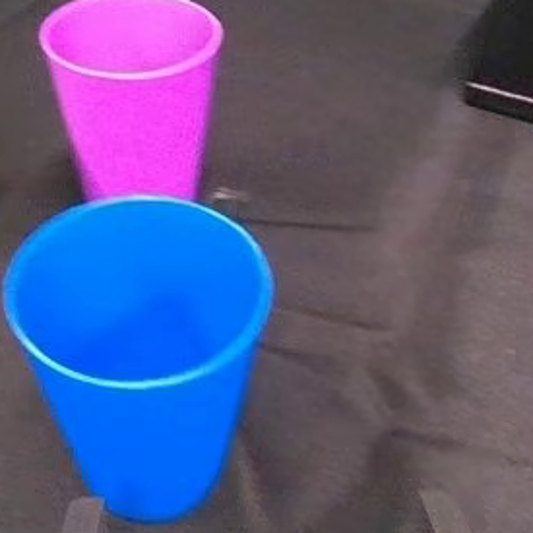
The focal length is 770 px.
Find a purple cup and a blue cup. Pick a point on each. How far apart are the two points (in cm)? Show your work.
Purple cup: at (132, 95), depth ≈ 25.7 cm
Blue cup: at (138, 359), depth ≈ 24.7 cm
Difference across the image ≈ 8.8 cm
Depth difference = 25.7 - 24.7 = 1.0 cm
Straight-line distance = √(difference across the image² + depth difference²) = √(8.8² + 1.0²) = 8.9 cm
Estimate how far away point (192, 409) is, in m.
0.178
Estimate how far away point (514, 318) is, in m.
0.291
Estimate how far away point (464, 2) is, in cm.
47.1
